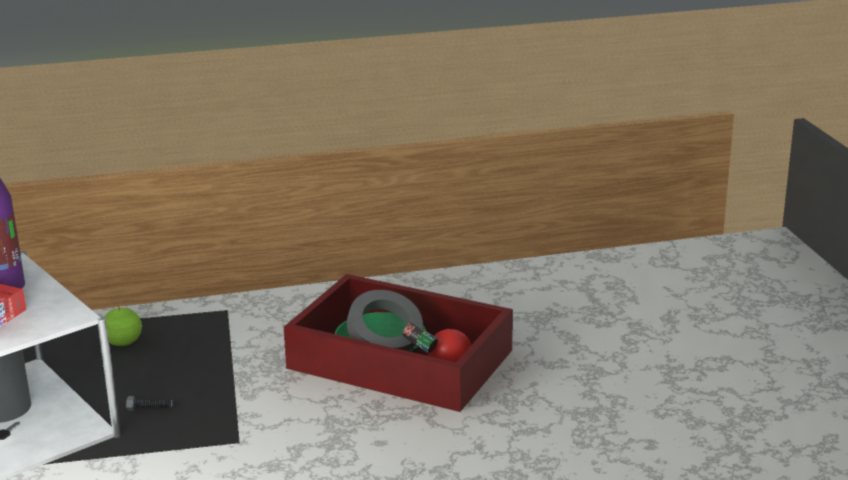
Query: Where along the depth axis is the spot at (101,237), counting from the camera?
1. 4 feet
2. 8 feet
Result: 2.
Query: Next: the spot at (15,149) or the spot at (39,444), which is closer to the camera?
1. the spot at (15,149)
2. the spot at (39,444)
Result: 2.
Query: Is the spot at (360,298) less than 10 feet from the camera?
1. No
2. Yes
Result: 2.
